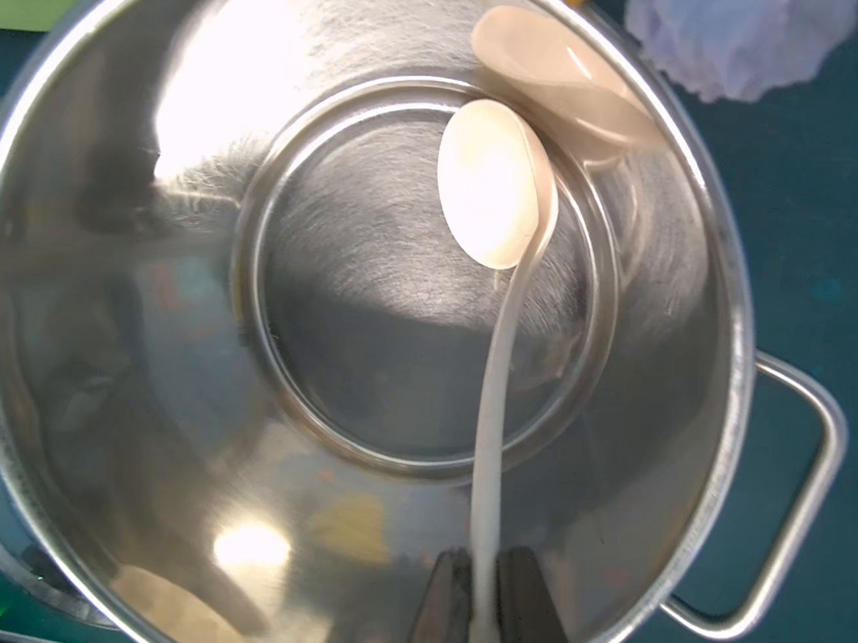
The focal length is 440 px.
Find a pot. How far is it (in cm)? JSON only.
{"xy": [229, 307], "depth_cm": 29.2}
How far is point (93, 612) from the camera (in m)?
0.371
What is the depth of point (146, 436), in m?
0.214
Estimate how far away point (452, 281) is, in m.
0.310
